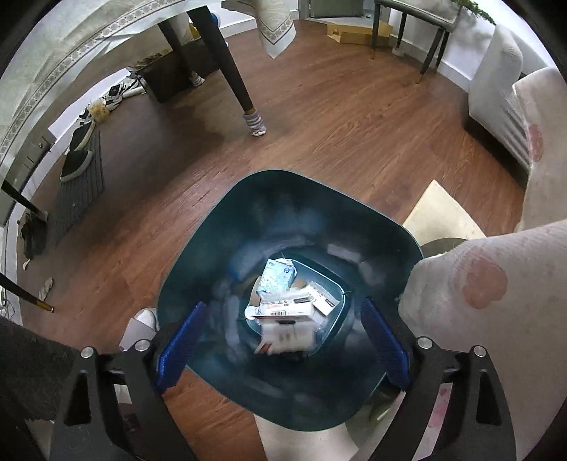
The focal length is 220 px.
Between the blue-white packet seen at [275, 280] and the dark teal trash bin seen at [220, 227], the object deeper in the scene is the blue-white packet.
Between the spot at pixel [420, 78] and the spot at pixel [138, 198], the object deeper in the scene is the spot at pixel [420, 78].
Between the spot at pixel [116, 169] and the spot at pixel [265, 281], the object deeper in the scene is the spot at pixel [116, 169].
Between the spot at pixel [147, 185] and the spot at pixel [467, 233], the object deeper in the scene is the spot at pixel [147, 185].
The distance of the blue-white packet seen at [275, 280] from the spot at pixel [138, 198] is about 517 mm.
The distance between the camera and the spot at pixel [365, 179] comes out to 546 mm.
